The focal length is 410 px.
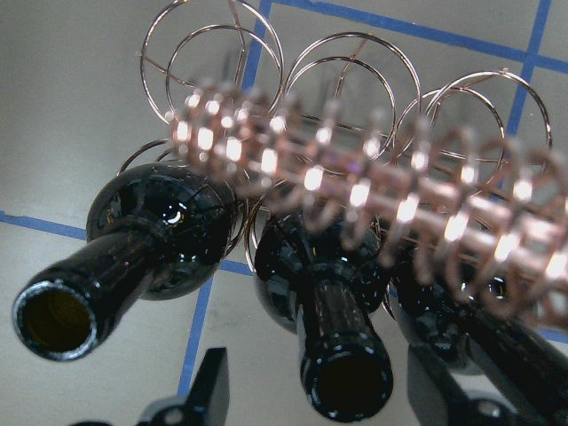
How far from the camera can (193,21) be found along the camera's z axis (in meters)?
0.349

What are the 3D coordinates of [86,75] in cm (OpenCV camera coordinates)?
(-17.1, -11.8, 35.3)

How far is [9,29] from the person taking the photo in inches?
13.72

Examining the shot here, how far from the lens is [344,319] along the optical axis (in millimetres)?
135

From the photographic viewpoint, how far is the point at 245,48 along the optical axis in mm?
351

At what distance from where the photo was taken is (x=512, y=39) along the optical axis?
35.3 centimetres

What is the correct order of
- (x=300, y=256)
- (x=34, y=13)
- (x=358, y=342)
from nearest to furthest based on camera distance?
(x=358, y=342)
(x=300, y=256)
(x=34, y=13)

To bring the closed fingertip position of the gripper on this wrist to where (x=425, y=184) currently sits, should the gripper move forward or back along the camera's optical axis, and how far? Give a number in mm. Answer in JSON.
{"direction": "back", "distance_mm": 21}

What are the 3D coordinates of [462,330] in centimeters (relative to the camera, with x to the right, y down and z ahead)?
(8.2, 5.5, 19.2)

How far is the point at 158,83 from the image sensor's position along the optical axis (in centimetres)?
35.5

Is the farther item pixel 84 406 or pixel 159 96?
pixel 84 406

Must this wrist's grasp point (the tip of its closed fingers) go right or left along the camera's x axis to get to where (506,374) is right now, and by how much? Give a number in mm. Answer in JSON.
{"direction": "right", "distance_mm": 71}

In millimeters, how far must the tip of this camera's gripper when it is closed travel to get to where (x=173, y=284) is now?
79

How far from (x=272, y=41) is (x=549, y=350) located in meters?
0.302

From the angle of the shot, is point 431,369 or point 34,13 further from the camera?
point 34,13

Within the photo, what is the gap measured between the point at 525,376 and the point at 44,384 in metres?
0.407

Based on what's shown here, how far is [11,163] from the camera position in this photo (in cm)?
36.2

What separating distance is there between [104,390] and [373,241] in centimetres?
32.0

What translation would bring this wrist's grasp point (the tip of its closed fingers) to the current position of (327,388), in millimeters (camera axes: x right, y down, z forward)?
(1, -6, -39)

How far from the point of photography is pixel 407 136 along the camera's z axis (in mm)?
354

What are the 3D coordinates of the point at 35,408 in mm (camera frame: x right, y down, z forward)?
(-238, 186, 389)

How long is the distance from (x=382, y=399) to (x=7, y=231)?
0.374 meters

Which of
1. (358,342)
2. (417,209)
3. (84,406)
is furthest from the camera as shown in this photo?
(84,406)

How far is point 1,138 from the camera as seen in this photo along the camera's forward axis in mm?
359

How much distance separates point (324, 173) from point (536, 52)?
0.971 ft

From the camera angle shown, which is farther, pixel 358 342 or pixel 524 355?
pixel 524 355
